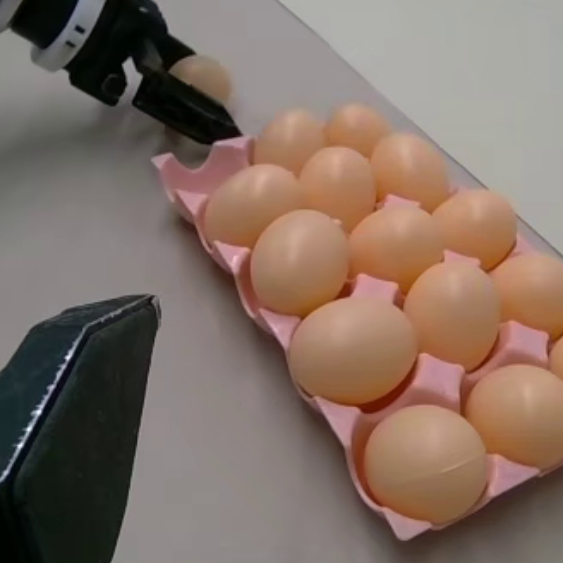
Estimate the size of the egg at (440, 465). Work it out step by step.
True span ≈ 4.0 cm
Endpoints: (366, 447), (486, 477)
Span in the image = √((486 − 366)² + (477 − 447)²) = 124 px
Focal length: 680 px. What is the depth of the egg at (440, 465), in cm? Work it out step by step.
Distance from the camera = focal length × true span / span in the image = 680 × 4.0 / 124 = 21.9 cm
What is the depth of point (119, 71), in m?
0.40
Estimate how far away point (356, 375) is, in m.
0.24
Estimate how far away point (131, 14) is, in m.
0.38
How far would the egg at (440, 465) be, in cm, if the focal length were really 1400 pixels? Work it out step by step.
Distance from the camera = focal length × true span / span in the image = 1400 × 4.0 / 124 = 45.2 cm
